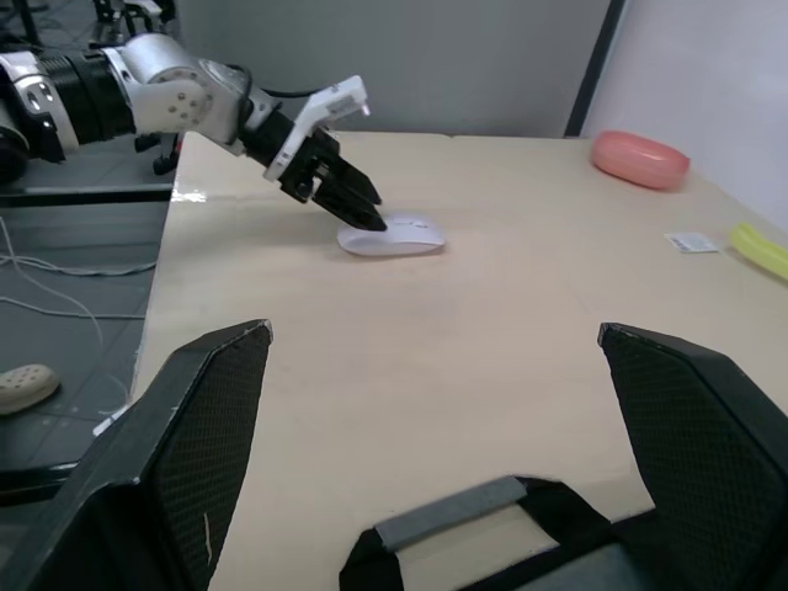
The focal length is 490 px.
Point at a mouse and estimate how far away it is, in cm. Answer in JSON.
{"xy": [390, 234], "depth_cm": 49.0}
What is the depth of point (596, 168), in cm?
75.4
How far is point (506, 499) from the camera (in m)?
0.281
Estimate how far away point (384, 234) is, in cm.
48.7
